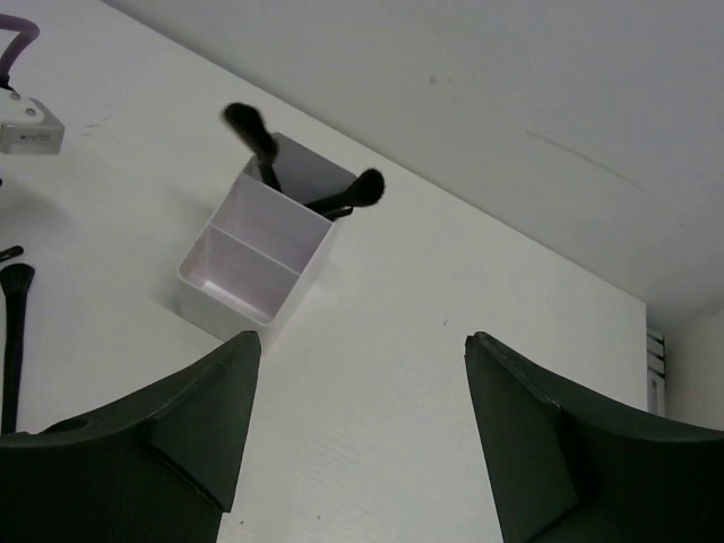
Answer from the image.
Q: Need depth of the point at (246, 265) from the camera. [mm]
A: About 400 millimeters
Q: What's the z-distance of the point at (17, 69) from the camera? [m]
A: About 0.527 meters
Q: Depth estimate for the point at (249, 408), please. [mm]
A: About 138 millimeters
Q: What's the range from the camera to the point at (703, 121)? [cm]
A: About 46.7 centimeters
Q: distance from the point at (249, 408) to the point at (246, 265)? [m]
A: About 0.278 meters
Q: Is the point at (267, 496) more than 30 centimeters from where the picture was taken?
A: Yes
